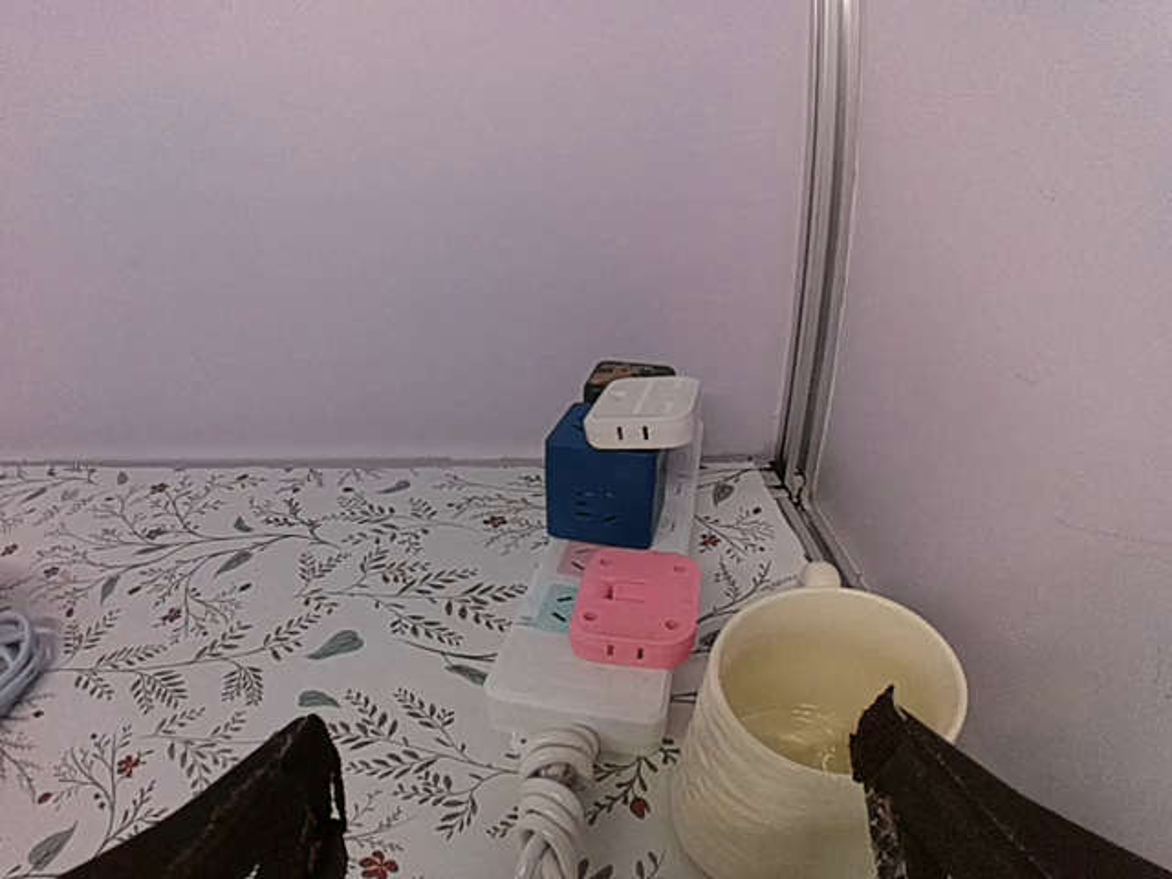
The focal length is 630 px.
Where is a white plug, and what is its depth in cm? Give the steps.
Pixel: (643, 412)
Edge pixels: (588, 412), (696, 412)
Apparent size = 696 - 588 = 108 px
Physical size ~ 5.5 cm
Depth = focal length * physical size / apparent size = 630 * 5.5 / 108 = 32.1 cm
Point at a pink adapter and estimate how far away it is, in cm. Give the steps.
Pixel: (636, 608)
Edge pixels: (576, 603), (698, 615)
Apparent size = sqrt((698 - 576)**2 + (615 - 603)**2) = 123 px
Physical size ~ 5.5 cm
Depth = focal length * physical size / apparent size = 630 * 5.5 / 123 = 28.2 cm
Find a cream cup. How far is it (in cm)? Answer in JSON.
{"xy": [824, 751], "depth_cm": 23.2}
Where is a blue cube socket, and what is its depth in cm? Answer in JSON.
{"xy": [605, 488], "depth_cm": 32.4}
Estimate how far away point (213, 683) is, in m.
0.267
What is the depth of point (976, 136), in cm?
25.6
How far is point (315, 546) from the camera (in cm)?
38.1
